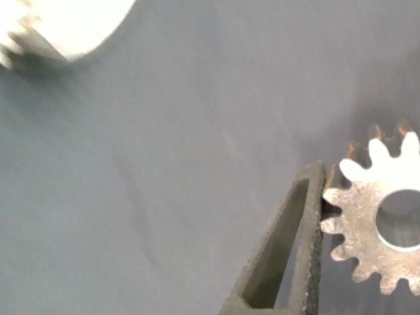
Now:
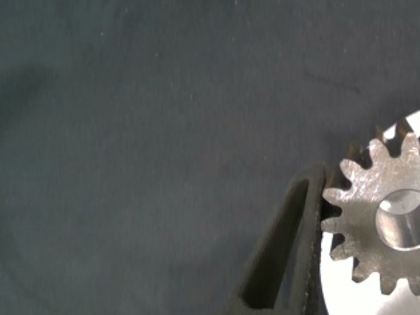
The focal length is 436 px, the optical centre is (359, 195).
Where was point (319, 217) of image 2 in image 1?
on the gripper
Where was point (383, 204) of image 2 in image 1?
moved
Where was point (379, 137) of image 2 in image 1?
on the gripper
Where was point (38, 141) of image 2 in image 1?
out of view
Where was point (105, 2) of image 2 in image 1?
out of view
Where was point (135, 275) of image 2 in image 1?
out of view
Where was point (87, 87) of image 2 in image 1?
out of view
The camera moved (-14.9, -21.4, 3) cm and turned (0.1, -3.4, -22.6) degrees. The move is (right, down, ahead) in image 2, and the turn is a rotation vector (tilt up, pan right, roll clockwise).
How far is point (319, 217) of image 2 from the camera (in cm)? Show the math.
Same point in image 1: it moves with the camera, so can't triangulate
Estimated depth: about 10.3 cm
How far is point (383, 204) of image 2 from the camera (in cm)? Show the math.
Same point in image 1: it moved, so can't triangulate
Estimated depth: about 11.3 cm
